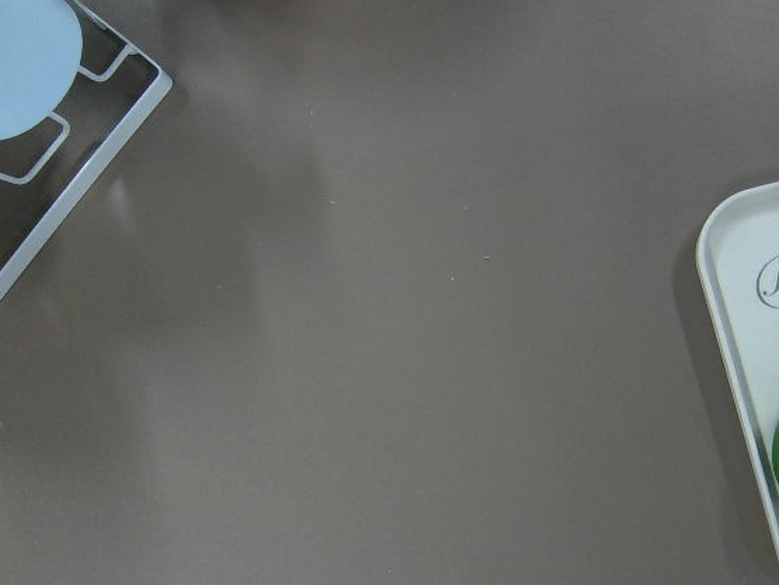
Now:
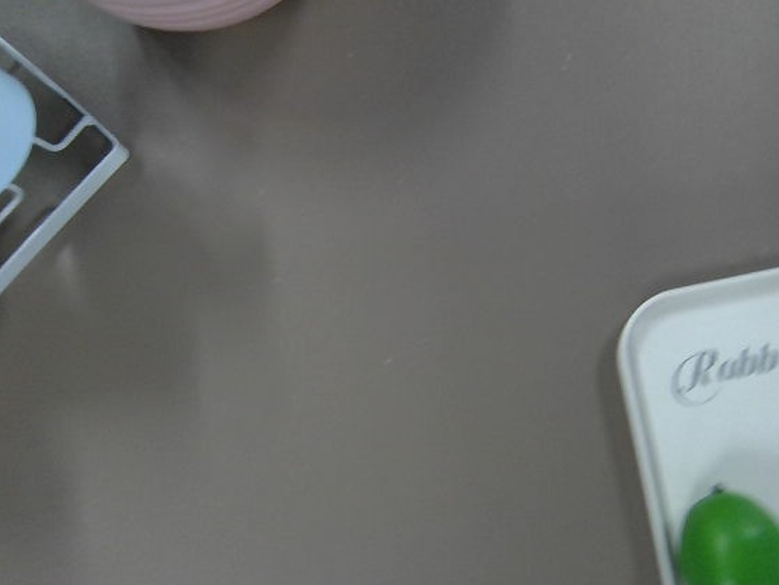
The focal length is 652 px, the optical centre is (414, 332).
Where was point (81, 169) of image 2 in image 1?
[127, 100]
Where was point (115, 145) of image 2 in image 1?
[159, 72]
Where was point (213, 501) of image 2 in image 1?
[281, 431]
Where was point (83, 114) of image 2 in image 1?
[125, 42]
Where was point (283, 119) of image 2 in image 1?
[330, 37]
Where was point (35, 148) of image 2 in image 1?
[80, 77]
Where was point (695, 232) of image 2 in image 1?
[771, 127]
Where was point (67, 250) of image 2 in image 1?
[118, 183]
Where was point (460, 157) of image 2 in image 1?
[517, 64]
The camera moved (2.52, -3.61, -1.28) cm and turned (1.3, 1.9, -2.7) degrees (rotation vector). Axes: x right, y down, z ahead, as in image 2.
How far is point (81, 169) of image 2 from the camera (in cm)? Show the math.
Match in image 1: (127, 100)
Lens distortion: small
Without the rotation = (127, 100) rotated by (-1.3, -1.9, 2.7) degrees = (114, 99)
Shift in y = 99 - 169 = -70 px
Pixels from centre = 99 - 332 = -233 px
Depth = (focal length * move down - pixels from centre * move ahead) / shift = (652 * (-3.61) - (-233) * (-1.28)) / (-70) = (-2353.72 - 298.24) / (-70) = -2651.96 / (-70) = 37.9 cm
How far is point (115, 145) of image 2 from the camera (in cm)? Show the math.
Match in image 1: (159, 72)
Lens distortion: small
Without the rotation = (159, 72) rotated by (-1.3, -1.9, 2.7) degrees = (148, 73)
Shift in y = 73 - 145 = -72 px
Pixels from centre = 73 - 332 = -259 px
Depth = (focal length * move down - pixels from centre * move ahead) / shift = (652 * (-3.61) - (-259) * (-1.28)) / (-72) = (-2353.72 - 331.52) / (-72) = -2685.24 / (-72) = 37.3 cm
